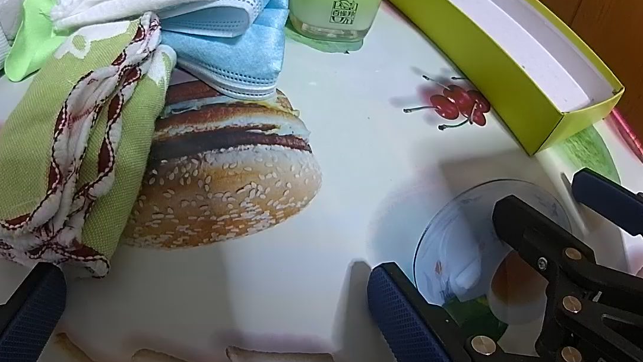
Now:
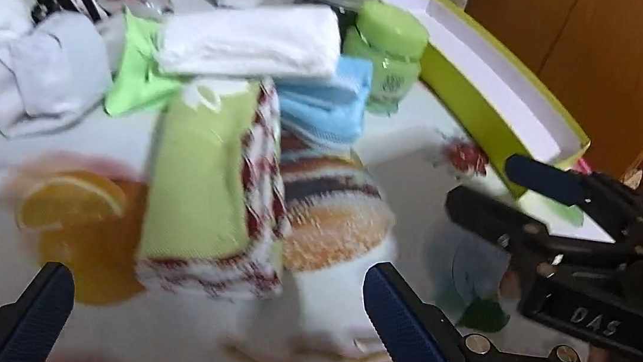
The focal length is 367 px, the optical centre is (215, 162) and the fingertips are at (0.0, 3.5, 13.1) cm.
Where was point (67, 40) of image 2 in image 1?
out of view
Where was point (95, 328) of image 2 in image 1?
out of view
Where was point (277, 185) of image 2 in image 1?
[111, 133]
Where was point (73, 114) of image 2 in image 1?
out of view
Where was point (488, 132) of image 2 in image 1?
[490, 74]
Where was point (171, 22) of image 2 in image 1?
out of view
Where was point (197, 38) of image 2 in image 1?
out of view
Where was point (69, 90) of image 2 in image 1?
out of view
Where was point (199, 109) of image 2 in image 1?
[63, 59]
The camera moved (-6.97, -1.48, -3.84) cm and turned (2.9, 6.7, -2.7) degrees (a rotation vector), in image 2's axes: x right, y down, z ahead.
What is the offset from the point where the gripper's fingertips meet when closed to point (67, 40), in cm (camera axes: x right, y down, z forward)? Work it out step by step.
Match in image 1: out of view, so can't triangulate
Estimated depth ≈ 17.2 cm
Right of the camera ≈ -7.7 cm
Down from the camera ≈ -6.3 cm
Offset = (right, down, depth) − fingertips = (-7.7, -6.3, 17.2) − (0.0, 3.5, 13.1) = (-7.7, -9.8, 4.1) cm
If I closed now, would that point be between the fingertips? no
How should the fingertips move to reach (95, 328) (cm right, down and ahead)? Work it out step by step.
Match in image 1: out of view, so can't triangulate
Estimated depth ≈ 12.9 cm
Right of the camera ≈ -4.7 cm
Down from the camera ≈ 6.6 cm
Offset = (right, down, depth) − fingertips = (-4.7, 6.6, 12.9) − (0.0, 3.5, 13.1) = (-4.7, 3.1, -0.2) cm
If I closed now, would that point be between the fingertips? no
